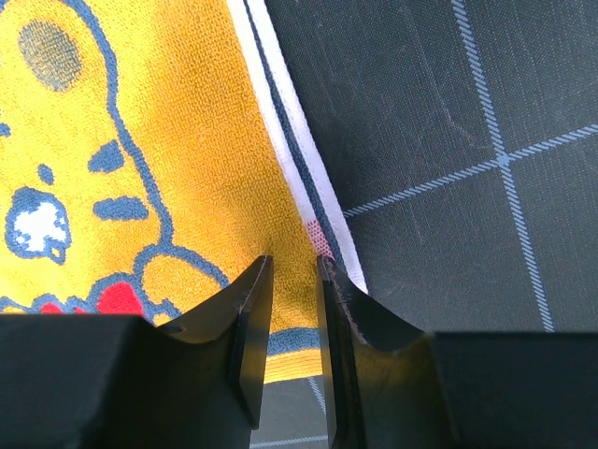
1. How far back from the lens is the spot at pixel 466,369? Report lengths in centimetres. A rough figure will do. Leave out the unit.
3
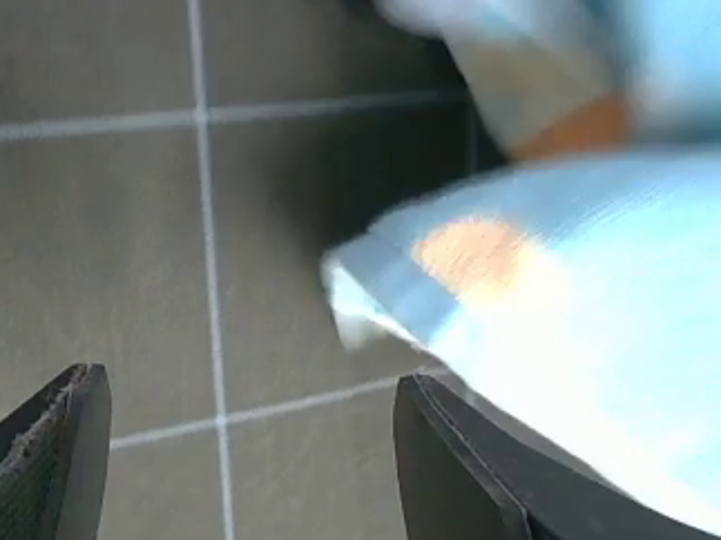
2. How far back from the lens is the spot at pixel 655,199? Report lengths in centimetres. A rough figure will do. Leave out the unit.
23
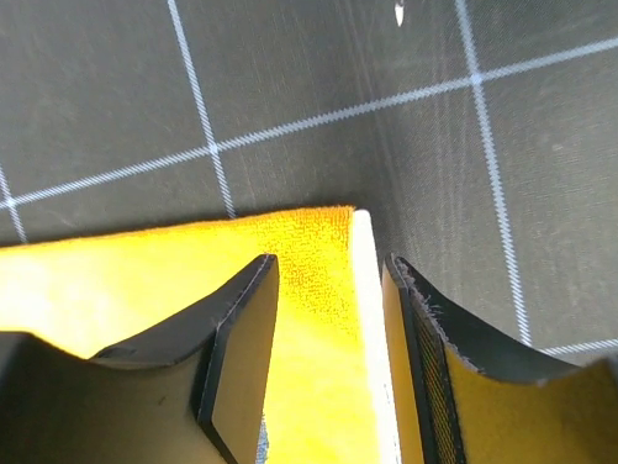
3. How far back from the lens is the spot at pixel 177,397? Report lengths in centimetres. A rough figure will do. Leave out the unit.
6
